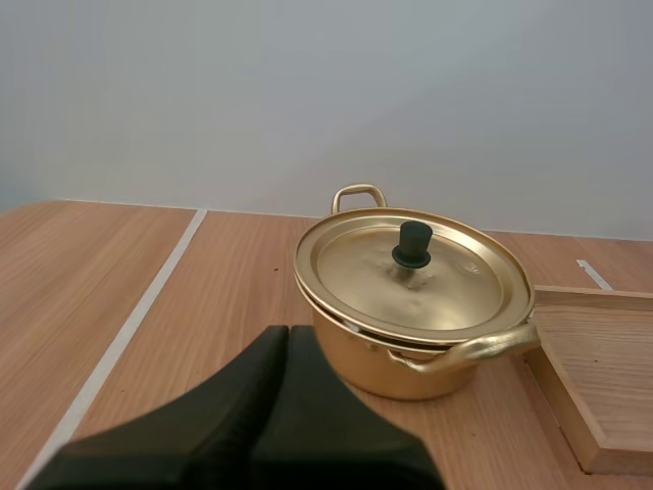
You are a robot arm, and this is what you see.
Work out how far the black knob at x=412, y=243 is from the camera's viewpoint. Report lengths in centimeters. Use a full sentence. The camera is separated from the black knob at x=412, y=243 by 27.3cm.
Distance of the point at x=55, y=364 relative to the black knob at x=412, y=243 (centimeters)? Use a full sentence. A straight line from the black knob at x=412, y=243 to the point at x=55, y=364 would be 26.3cm long.
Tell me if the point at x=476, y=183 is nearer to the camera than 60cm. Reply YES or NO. YES
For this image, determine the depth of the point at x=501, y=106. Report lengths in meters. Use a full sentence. The depth of the point at x=501, y=106 is 0.422m.
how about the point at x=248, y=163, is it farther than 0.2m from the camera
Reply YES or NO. YES
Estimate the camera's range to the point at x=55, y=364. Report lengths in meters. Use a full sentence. Along the camera's viewing axis, the point at x=55, y=364 is 0.275m out.
